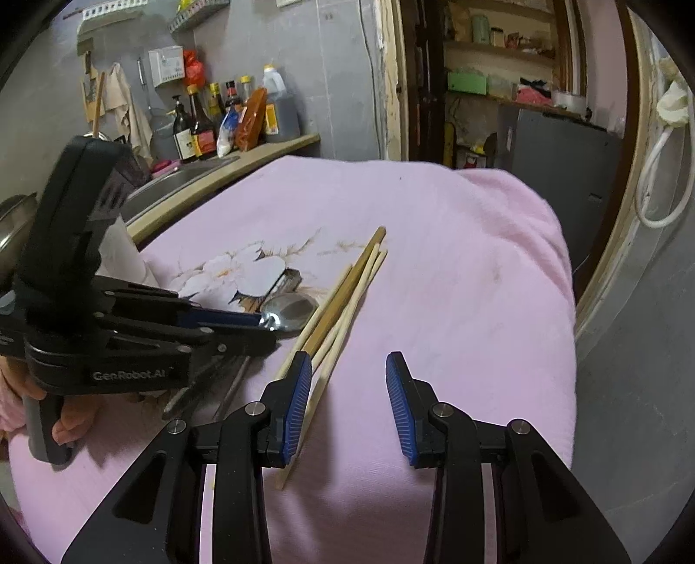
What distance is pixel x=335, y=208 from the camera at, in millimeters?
291 millimeters

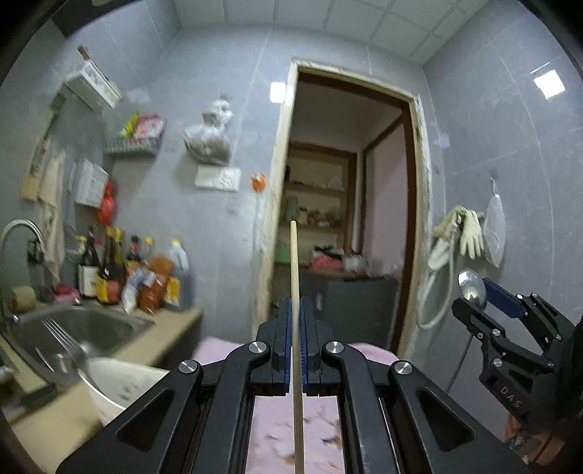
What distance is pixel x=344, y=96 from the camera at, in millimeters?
1544 millimeters

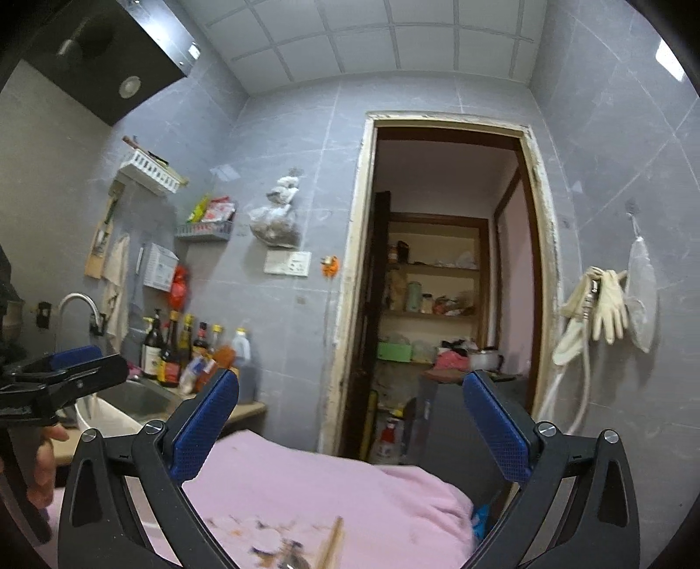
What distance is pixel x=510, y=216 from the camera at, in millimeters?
1535 millimeters

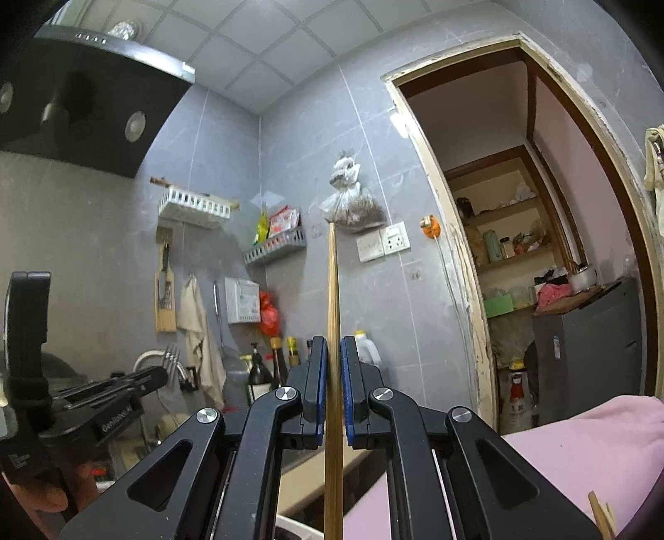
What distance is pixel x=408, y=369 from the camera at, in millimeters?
697 millimeters

